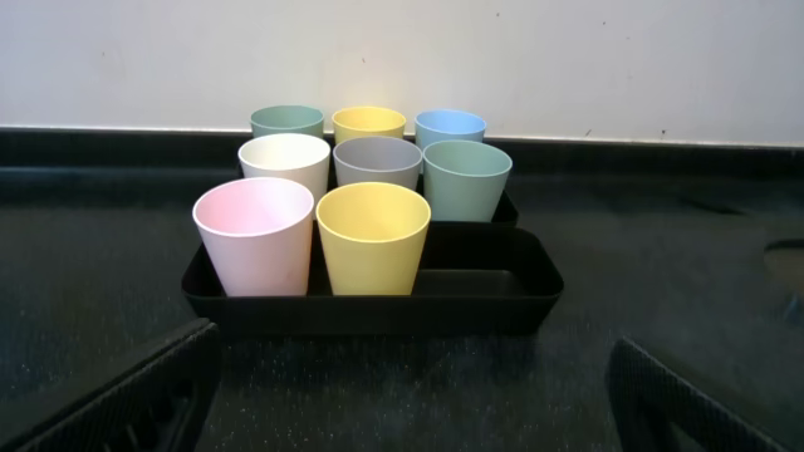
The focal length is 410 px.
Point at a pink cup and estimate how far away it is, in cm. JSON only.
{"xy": [253, 214], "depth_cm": 29.6}
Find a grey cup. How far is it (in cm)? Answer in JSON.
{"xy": [374, 158], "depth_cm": 36.3}
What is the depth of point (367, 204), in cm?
29.7
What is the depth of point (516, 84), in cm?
47.0
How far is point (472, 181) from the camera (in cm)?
32.4
